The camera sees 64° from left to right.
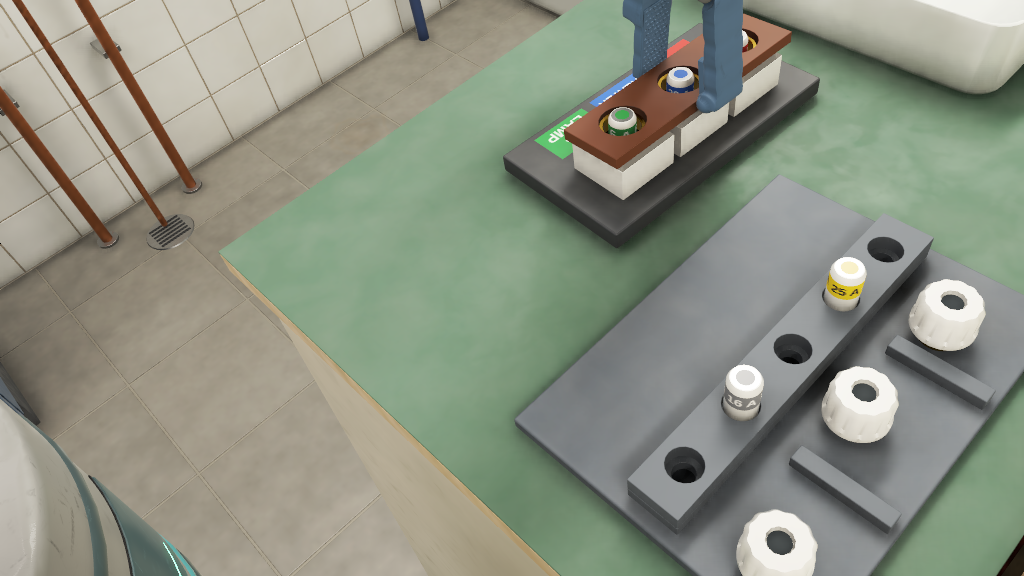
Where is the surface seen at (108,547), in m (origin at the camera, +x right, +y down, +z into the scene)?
(-0.204, 0.131, 0.413)

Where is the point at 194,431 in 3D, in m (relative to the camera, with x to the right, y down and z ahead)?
(-0.630, 0.285, 1.620)

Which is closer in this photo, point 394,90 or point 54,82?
point 54,82

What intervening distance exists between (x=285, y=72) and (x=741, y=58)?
181.9 centimetres

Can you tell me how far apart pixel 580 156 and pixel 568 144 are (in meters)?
0.04

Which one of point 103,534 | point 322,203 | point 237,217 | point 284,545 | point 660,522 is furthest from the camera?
point 237,217

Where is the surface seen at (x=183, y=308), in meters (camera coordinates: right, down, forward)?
(-0.737, 0.046, 1.833)

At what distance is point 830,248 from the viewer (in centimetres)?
59.9

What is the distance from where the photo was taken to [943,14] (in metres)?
0.67

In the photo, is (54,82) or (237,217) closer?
(54,82)

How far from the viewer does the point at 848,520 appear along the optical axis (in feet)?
1.55

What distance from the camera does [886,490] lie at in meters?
0.48

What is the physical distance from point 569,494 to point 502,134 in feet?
1.17

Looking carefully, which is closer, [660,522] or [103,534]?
[103,534]

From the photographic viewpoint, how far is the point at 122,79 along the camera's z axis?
1.83 m

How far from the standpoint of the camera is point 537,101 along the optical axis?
0.77 metres

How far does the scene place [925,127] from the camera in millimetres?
679

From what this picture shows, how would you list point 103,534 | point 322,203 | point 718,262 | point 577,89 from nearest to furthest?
point 103,534
point 718,262
point 322,203
point 577,89

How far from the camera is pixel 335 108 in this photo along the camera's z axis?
7.310 feet

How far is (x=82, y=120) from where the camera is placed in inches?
74.13

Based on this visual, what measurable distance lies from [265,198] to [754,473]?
174.5 centimetres

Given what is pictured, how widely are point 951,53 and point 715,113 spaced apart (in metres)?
0.21

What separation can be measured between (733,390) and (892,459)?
0.11 m
